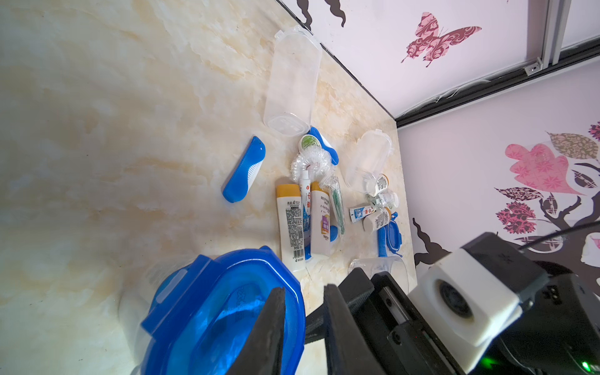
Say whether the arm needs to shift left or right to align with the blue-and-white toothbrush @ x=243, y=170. The blue-and-white toothbrush @ x=243, y=170? left.
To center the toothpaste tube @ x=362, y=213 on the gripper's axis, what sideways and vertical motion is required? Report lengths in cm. Move the gripper 13.8cm to the right and 19.6cm down.
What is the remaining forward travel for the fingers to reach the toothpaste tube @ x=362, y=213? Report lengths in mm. I'd say 339mm.
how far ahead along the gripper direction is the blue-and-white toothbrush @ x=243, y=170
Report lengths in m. Roughly 0.194m.
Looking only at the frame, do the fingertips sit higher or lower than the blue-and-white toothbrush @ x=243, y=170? The fingertips are lower in the frame.
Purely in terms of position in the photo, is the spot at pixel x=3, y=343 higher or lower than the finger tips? In the photo, the spot at pixel x=3, y=343 appears lower than the finger tips.
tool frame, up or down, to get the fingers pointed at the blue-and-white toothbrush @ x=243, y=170 Shift down.
